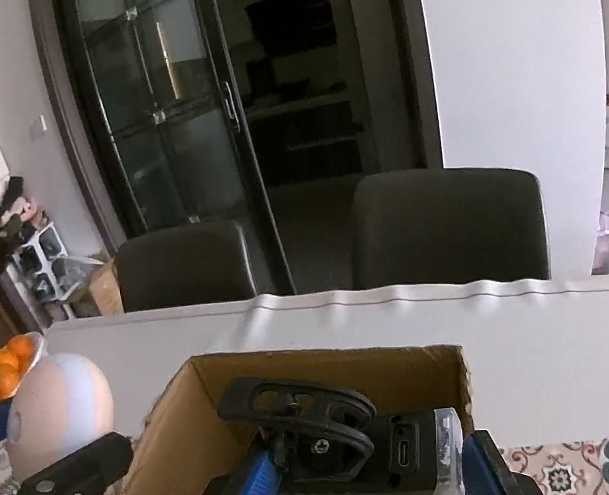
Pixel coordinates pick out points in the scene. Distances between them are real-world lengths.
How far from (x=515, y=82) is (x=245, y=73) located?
2511 mm

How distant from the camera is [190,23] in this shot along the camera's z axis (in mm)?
1371

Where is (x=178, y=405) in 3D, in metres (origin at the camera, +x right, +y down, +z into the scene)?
(-0.110, 0.125, 0.303)

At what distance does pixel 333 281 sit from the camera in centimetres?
205.1

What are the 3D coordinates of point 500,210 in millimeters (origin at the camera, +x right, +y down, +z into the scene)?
(355, -81, 672)

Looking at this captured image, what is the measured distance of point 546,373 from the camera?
0.375 meters

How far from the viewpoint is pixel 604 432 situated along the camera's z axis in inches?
11.12

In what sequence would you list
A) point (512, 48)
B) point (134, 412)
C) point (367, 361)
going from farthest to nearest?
point (512, 48) → point (134, 412) → point (367, 361)

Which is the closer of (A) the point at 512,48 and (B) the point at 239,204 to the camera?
(A) the point at 512,48

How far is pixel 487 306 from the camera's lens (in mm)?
508

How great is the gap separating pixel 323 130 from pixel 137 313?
276.4 centimetres

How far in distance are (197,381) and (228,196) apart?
146.2cm

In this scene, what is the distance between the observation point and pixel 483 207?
0.685m

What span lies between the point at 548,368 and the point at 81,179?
1.936 m

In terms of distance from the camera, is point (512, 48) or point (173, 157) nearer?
point (512, 48)

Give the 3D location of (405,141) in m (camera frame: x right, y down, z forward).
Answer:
(0.376, -0.426, 1.493)

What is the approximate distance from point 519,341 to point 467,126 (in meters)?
0.980

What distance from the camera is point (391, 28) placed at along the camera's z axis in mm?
1297

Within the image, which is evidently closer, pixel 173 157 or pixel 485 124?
pixel 485 124

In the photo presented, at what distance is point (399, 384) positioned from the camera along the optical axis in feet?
0.917

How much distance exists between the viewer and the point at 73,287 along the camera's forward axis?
1.751 meters

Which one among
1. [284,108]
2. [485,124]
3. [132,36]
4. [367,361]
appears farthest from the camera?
[284,108]

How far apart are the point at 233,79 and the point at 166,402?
139.5 cm
